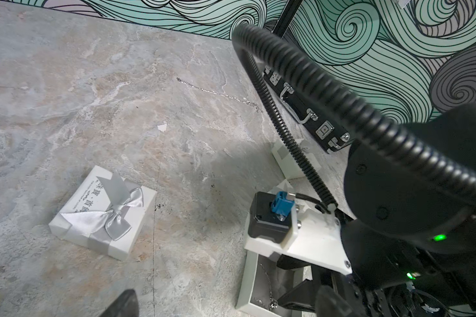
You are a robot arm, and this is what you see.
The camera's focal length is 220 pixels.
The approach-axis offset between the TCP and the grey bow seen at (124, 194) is 13.4 cm.
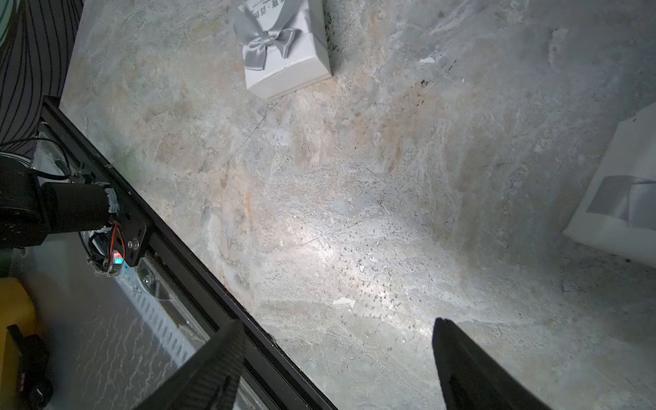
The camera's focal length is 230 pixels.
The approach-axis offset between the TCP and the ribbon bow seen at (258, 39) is 19.0 cm.
